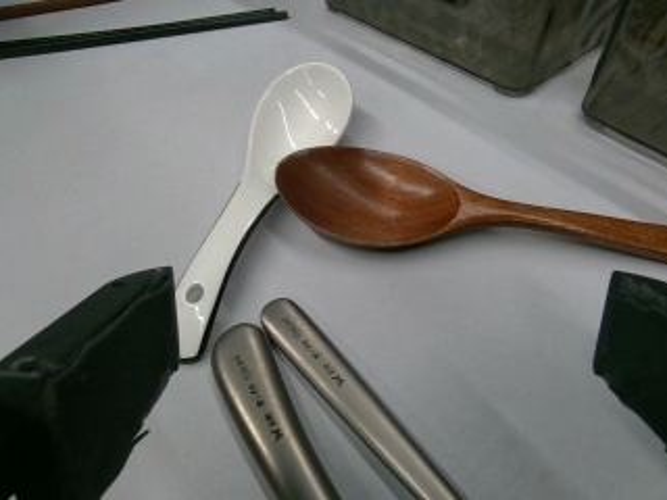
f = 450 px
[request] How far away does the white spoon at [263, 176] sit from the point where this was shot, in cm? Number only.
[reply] 17.0
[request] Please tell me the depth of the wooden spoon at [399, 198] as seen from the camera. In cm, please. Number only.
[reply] 15.8
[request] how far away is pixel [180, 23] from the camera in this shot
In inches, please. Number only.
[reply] 11.3
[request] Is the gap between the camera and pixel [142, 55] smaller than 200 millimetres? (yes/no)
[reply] No.
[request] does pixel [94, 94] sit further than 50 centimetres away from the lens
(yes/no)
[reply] No.
